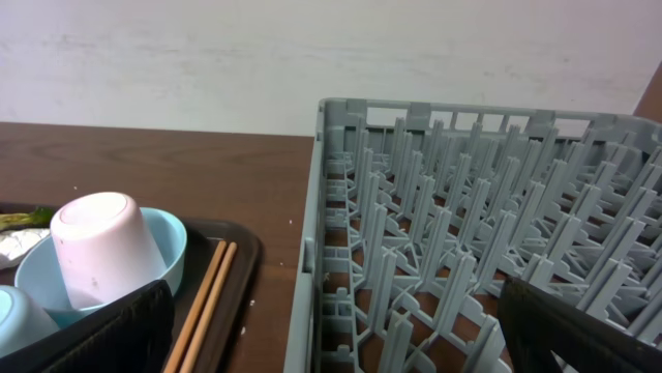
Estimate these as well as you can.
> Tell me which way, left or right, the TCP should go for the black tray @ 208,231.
left
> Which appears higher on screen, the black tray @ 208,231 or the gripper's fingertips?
The black tray @ 208,231
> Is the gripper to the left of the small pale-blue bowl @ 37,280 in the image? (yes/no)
No
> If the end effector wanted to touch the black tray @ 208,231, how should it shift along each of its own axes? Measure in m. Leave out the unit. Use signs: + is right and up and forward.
[-0.133, -0.128, 0.240]
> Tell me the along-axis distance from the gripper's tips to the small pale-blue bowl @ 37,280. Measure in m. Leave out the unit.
0.127
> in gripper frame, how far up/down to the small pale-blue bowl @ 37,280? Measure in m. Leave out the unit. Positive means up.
-0.100
